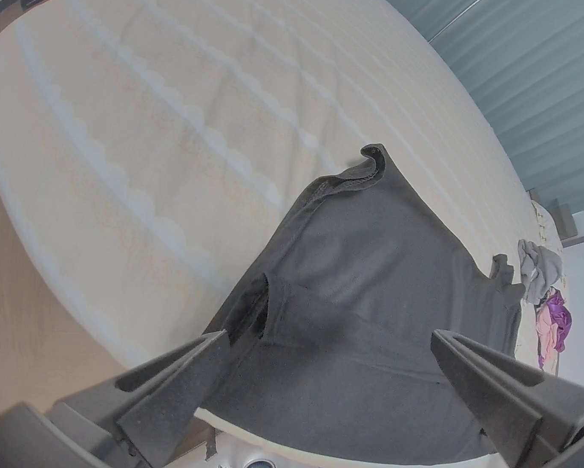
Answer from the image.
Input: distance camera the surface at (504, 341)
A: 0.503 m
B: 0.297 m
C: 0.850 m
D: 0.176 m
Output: B
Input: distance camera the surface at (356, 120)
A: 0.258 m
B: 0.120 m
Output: A
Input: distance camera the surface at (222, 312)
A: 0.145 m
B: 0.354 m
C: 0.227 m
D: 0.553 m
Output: A
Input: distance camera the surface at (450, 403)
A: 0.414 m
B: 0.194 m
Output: B
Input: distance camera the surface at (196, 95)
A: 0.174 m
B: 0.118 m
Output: A
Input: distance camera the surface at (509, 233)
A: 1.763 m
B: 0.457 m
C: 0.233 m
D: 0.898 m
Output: B
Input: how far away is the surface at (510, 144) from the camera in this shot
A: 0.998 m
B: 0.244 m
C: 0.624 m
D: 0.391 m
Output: A
